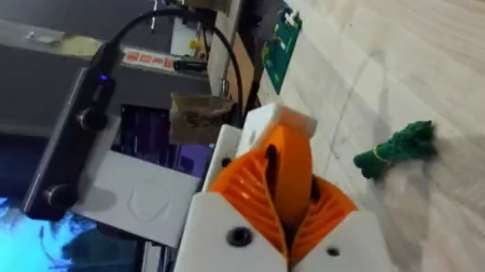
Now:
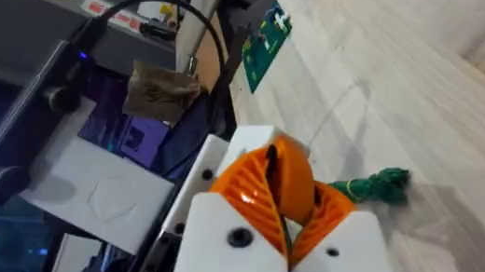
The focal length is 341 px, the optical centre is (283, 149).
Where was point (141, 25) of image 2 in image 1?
[174, 63]
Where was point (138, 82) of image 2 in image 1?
[178, 112]
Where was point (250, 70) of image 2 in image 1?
[272, 73]
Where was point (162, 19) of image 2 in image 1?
[193, 53]
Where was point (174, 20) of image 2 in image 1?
[204, 52]
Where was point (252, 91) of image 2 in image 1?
[277, 92]
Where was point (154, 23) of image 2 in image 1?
[186, 59]
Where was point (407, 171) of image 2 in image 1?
[429, 122]
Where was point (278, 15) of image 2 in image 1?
[287, 14]
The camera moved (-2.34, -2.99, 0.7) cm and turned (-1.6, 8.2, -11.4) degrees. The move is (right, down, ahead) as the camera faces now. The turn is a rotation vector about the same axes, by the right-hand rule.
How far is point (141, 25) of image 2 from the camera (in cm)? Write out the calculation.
In image 1: (174, 63)
Lens distortion: small
Without the rotation = (174, 63) rotated by (1.6, -8.2, 11.4) degrees = (138, 22)
Parallax in x = 138 - 141 = -3 px, too small to triangulate
Depth by eye ~ 295.8 cm
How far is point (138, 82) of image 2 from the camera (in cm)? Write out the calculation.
In image 1: (178, 112)
Lens distortion: small
Without the rotation = (178, 112) rotated by (1.6, -8.2, 11.4) degrees = (133, 74)
Parallax in y = 74 - 82 = -8 px, too small to triangulate
Depth by eye ~ 129.4 cm
